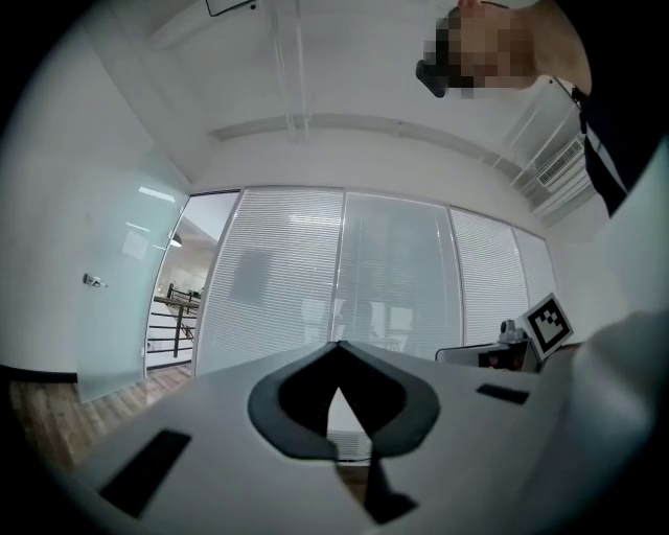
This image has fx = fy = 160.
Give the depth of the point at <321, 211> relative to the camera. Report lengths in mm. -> 1208
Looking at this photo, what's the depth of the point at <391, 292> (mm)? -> 1041
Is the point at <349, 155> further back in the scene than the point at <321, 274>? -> Yes
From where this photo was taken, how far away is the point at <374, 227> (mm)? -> 1168
